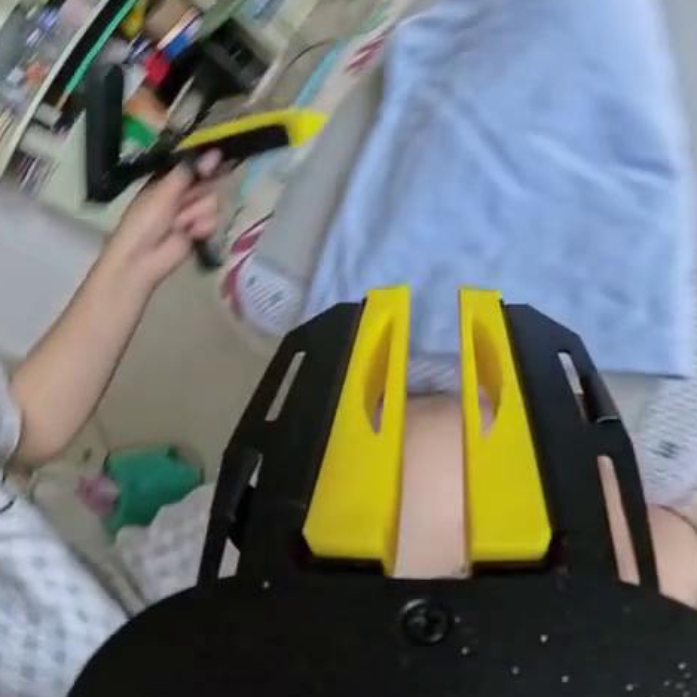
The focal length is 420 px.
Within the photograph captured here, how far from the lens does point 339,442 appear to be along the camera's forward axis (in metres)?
0.080

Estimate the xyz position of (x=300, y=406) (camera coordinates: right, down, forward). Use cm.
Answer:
(-1.0, 1.2, 8.7)

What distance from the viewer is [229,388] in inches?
67.25

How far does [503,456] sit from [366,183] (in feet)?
1.382

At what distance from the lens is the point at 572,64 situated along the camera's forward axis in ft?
0.854

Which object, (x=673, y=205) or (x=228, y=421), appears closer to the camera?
(x=673, y=205)

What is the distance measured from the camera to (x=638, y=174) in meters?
0.246

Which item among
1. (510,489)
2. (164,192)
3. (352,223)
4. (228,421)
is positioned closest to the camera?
(510,489)

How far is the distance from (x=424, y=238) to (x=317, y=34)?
2336mm

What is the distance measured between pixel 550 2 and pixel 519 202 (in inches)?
7.70

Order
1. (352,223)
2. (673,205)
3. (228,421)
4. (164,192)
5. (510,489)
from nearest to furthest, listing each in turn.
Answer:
(510,489)
(673,205)
(164,192)
(352,223)
(228,421)

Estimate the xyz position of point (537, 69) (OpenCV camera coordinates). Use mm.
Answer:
(152, -237, 281)

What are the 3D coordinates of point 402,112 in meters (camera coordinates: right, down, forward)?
(0.052, -0.267, 0.428)

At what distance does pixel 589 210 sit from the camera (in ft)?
0.872

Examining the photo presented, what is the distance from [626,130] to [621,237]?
0.094 m

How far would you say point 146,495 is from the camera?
158.5cm

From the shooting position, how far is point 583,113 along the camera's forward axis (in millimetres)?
265

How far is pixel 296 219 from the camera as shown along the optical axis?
54.1 centimetres

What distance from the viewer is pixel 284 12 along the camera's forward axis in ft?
6.754

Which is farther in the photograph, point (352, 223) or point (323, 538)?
point (352, 223)

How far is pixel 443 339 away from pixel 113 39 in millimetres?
2738

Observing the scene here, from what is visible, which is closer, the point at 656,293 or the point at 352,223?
the point at 656,293

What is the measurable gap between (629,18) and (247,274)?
0.552 m
